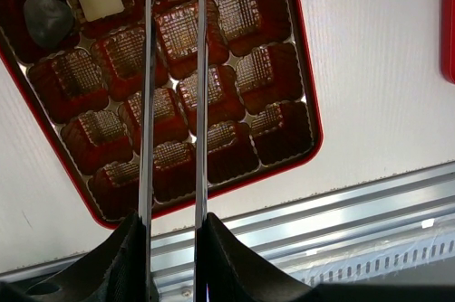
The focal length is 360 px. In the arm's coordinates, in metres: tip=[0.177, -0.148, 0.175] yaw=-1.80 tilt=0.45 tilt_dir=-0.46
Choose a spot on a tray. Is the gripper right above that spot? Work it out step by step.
Tray: pixel (301, 67)
Spot straight below the gripper: (153, 124)
Offset right in the image ≈ 0.100 m
Offset up in the image ≈ 0.046 m
Image right, in the arm's axes = (cos(yaw), sin(yaw)) = (cos(-1.80), sin(-1.80)) = (-0.227, -0.974)
Image up, in the arm's axes = (-sin(yaw), cos(yaw)) = (0.974, -0.227)
Move = offset right × image right + offset up × image up = 0.100 × (-0.227, -0.974) + 0.046 × (0.974, -0.227) = (0.022, -0.108) m
Goal = tip + move = (0.177, -0.148) + (0.022, -0.108) = (0.199, -0.256) m
Length of the move = √(0.022² + (-0.108)²) = 0.110 m
Lined up (within 0.02 m)? 0.110 ≥ 0.02, so no
